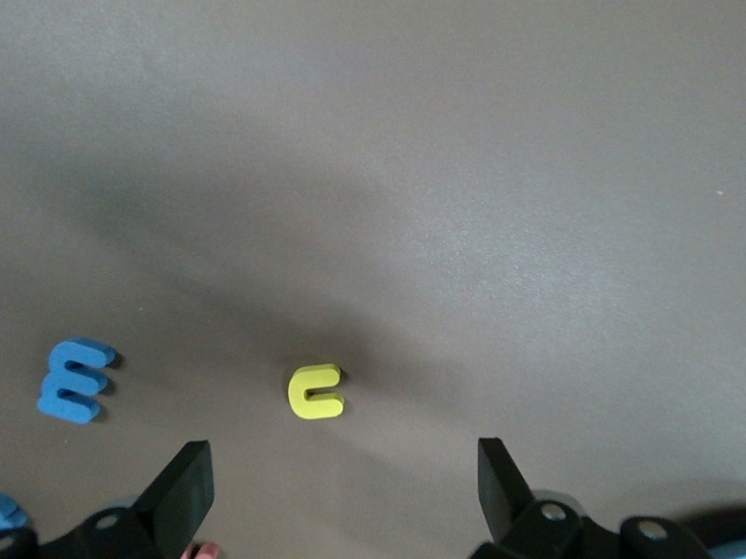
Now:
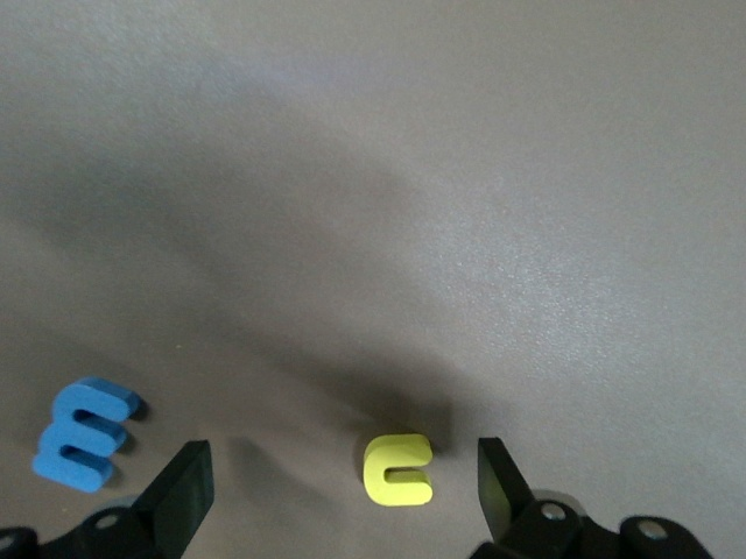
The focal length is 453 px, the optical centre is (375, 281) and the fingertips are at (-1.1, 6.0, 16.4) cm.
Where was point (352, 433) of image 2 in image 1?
[281, 365]
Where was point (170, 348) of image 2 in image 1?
[135, 311]
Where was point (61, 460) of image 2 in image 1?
[59, 400]
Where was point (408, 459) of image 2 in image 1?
[322, 382]
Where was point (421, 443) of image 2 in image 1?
[332, 369]
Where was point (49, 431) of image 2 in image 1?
[48, 379]
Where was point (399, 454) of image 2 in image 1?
[315, 378]
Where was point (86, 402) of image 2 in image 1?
[75, 355]
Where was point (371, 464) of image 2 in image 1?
[294, 386]
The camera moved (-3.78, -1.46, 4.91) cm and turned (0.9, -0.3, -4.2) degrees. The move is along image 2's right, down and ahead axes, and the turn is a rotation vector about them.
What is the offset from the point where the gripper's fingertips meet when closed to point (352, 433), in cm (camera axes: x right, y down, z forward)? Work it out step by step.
Match in image 1: (281, 365)
Lens distortion: small
With the camera's turn undone = (281, 365) rotated by (-0.9, 0.3, 4.2) degrees = (277, 365)
Shift in x = 277 - 352 = -75 px
Pixels from centre = 277 - 375 = -98 px
Depth = (focal length * move right - pixels from centre * move ahead) / shift = (453 * (-3.78) - (-98) * 4.91) / (-75) = (-1712.34 - (-481.18)) / (-75) = -1231.16 / (-75) = 16.4 cm
Right of the camera = (x - centre x) * depth / focal length = (352 - 375) * 16.4 / 453 = -0.8 cm
Down from the camera = (y - centre y) * depth / focal length = (433 - 281) * 16.4 / 453 = 5.5 cm
Offset = (right, down, depth) - fingertips = (-0.8, 5.5, 16.4) - (-1.1, 6.0, 16.4) = (0.3, -0.5, 0.0) cm
Would closing now pinch that exact spot? yes
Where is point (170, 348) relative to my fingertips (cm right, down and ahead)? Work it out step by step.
Match in image 1: (135, 311)
Lens distortion: small
With the camera's turn undone = (135, 311) rotated by (-0.9, 0.3, 4.2) degrees = (136, 301)
Shift in y = 301 - 348 = -47 px
Pixels from centre = 301 - 281 = 20 px
Depth = (focal length * move down - pixels from centre * move ahead) / shift = (453 * (-1.46) - 20 * 4.91) / (-47) = (-661.38 - 98.2) / (-47) = -759.58 / (-47) = 16.2 cm
Right of the camera = (x - centre x) * depth / focal length = (170 - 375) * 16.2 / 453 = -7.3 cm
Down from the camera = (y - centre y) * depth / focal length = (348 - 281) * 16.2 / 453 = 2.4 cm
Offset = (right, down, depth) - fingertips = (-7.3, 2.4, 16.2) - (-1.1, 6.0, 16.4) = (-6.2, -3.6, -0.2) cm
Would closing now pinch that exact spot? no
